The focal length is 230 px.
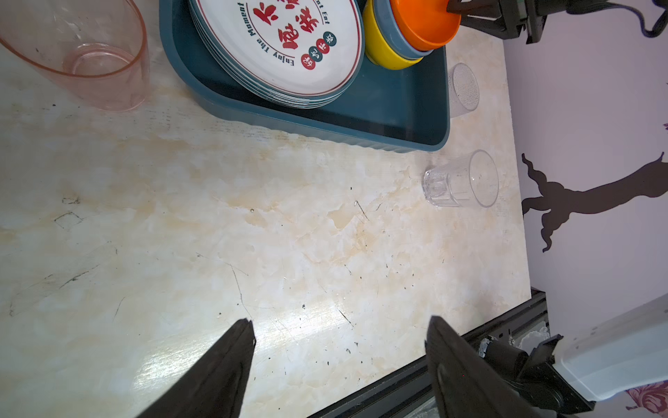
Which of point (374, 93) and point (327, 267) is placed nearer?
point (327, 267)

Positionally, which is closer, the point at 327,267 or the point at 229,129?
the point at 229,129

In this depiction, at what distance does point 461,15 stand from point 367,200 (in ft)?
0.865

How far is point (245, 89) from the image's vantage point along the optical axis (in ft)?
0.876

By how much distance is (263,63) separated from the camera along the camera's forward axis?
0.827ft

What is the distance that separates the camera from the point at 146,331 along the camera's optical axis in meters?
0.209

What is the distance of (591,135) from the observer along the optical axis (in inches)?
21.50

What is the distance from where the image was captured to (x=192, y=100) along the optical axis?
0.244 meters

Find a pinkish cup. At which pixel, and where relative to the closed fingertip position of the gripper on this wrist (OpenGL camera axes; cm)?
(82, 54), offset (-22.2, 16.8, -10.9)

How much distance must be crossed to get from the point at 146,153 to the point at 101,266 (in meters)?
0.098

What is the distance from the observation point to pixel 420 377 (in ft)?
1.211

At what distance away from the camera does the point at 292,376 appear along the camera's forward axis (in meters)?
0.270

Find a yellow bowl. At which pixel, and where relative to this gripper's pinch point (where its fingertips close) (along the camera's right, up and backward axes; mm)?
(383, 54), offset (65, 240, -233)

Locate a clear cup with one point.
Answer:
(459, 181)

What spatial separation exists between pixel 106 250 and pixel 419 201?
401 mm

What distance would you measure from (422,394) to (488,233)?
1.066ft

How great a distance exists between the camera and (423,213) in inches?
16.14

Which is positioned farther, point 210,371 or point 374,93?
point 374,93

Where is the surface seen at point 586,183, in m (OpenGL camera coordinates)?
(0.596, 0.034, -0.558)

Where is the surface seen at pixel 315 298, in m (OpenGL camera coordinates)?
(-0.027, -0.117, -0.294)
